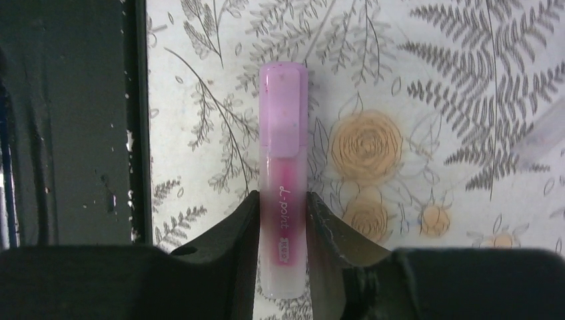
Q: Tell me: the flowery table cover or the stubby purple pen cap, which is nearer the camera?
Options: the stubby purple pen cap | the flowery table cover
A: the stubby purple pen cap
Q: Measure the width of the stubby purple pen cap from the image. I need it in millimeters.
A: 23 millimetres
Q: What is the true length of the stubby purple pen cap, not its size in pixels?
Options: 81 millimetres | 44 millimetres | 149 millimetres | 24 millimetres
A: 44 millimetres
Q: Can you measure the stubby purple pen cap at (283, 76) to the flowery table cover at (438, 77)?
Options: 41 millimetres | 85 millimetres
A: 85 millimetres
